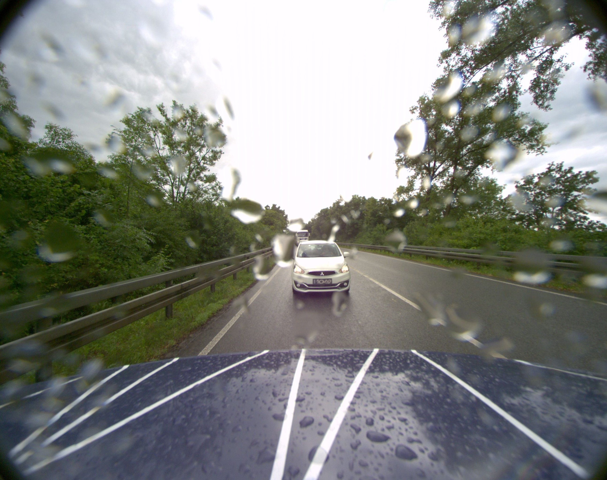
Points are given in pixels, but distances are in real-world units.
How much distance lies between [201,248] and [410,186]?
104 ft

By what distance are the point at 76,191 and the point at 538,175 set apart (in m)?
46.4

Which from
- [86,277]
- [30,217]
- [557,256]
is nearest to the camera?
[86,277]

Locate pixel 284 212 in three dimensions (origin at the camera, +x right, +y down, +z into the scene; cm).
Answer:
(-676, -1021, 7277)

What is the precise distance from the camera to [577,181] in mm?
24685

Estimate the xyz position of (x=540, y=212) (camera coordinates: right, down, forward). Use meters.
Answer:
(28.84, -3.69, 26.12)

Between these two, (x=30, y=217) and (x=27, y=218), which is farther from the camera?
(x=30, y=217)

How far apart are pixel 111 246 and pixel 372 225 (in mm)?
33601

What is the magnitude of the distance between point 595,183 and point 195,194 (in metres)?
42.1

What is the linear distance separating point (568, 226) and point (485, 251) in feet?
82.6

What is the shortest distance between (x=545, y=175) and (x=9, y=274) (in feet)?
144

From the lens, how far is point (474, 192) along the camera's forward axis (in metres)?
31.6

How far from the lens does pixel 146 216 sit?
697 centimetres

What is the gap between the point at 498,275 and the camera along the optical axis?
322 inches

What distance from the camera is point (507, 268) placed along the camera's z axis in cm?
761

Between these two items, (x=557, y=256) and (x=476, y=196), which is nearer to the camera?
(x=557, y=256)

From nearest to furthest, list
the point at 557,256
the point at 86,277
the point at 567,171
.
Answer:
the point at 86,277 → the point at 557,256 → the point at 567,171

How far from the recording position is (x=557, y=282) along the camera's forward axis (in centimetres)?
776

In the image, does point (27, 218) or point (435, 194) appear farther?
point (435, 194)

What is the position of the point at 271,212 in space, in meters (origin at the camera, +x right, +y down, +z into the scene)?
(-8.08, -7.24, 51.48)

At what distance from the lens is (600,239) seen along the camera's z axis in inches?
291

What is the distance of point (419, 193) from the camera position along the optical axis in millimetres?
30730

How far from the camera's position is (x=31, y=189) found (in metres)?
5.31
